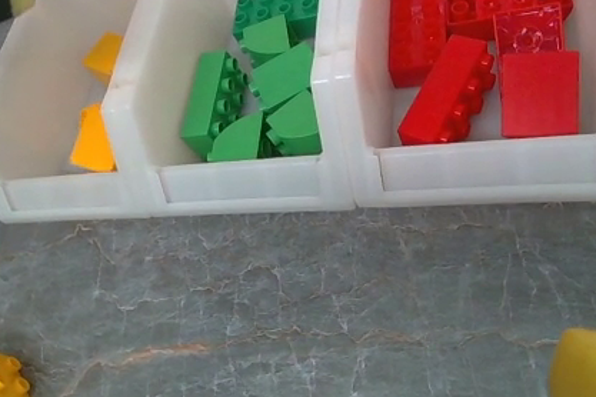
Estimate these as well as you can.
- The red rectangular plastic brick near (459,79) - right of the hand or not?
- Yes.
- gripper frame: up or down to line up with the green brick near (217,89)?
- You'd move down.
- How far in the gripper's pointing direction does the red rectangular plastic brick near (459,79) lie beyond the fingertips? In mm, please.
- 192 millimeters more.
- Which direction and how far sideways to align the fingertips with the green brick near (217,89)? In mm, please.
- Should be 32 millimeters to the left.
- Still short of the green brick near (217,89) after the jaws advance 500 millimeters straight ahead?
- No.
